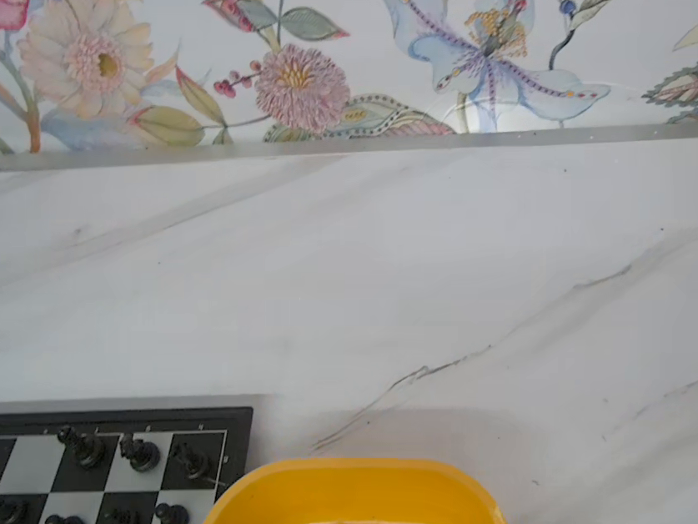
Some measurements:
Question: How far back from the lens is point (265,16), in millimeters? Use a full sentence.
Answer: Relative to the camera, point (265,16) sits at a depth of 510 millimeters.

Question: Checking: how far is point (681,461) from point (238,131), in millimeters? Use a full sentence.
Answer: The 3D distance between point (681,461) and point (238,131) comes to 482 millimeters.

Question: how about point (481,364), is it farther than 200 millimeters from the camera
Answer: Yes

Question: Calculate the distance from point (77,279) to point (246,506). Measure in millimeters. Tell me briefly.
Answer: Straight-line distance, point (77,279) to point (246,506): 278 millimeters.

Question: Compute the depth of point (77,279) in camera coordinates. Measure in millimeters. Use a full sentence.
Answer: In this image, the depth of point (77,279) is roughly 497 millimeters.

